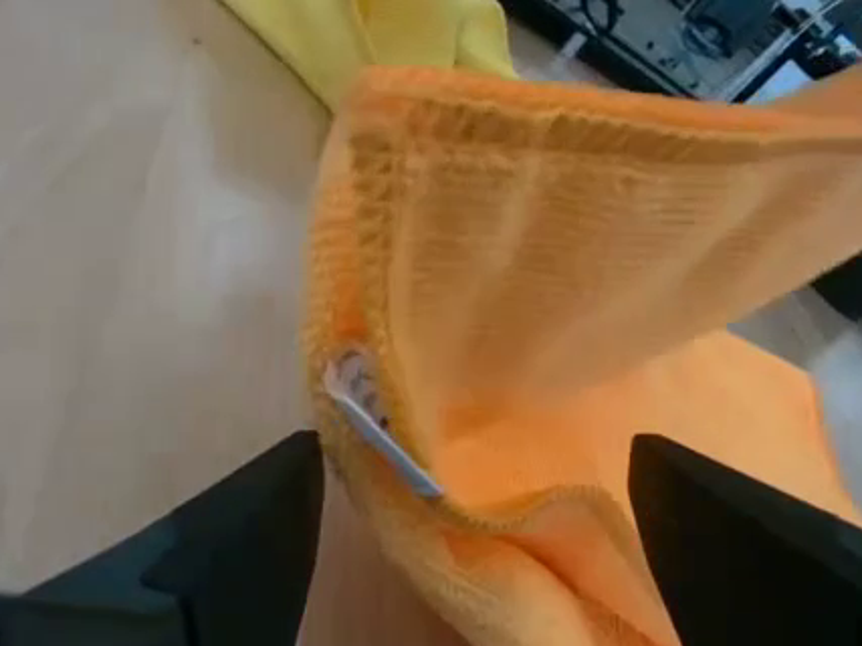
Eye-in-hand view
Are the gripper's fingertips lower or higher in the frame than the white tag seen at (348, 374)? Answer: Lower.
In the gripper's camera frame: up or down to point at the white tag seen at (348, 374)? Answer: Up.
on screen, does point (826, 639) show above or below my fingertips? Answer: Below.
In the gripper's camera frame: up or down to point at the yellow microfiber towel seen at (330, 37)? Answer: Up.
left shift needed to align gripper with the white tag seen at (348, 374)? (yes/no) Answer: Yes.
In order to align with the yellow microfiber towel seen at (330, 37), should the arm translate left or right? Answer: Left.
